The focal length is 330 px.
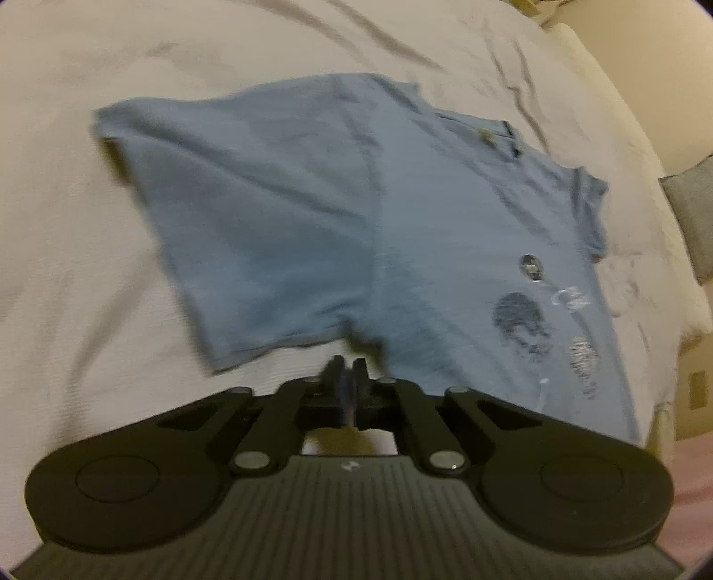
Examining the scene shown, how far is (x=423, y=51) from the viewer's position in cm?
33.6

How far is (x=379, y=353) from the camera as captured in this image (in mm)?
174

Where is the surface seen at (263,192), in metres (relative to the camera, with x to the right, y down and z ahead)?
(-0.046, -0.049, 0.159)

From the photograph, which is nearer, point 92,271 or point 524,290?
point 92,271

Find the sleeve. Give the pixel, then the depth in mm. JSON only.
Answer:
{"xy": [232, 213], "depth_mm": 147}

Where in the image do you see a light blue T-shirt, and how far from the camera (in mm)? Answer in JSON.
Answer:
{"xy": [400, 213], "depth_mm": 214}

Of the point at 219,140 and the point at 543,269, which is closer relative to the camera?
the point at 219,140

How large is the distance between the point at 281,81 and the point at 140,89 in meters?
0.10

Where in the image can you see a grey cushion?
(693,210)

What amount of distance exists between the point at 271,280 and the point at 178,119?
0.10 meters

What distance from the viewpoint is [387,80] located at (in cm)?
25.6

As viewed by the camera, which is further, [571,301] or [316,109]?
[571,301]

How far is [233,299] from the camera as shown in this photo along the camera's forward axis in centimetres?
13.5

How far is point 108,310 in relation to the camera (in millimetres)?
106

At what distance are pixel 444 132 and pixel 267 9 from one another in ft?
0.68

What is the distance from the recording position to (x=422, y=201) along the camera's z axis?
0.763 ft

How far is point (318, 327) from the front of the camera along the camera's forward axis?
0.503ft

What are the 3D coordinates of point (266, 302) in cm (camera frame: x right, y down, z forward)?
(-3.9, 0.6, 14.3)

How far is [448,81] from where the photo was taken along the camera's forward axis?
13.52 inches

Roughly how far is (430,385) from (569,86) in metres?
0.78
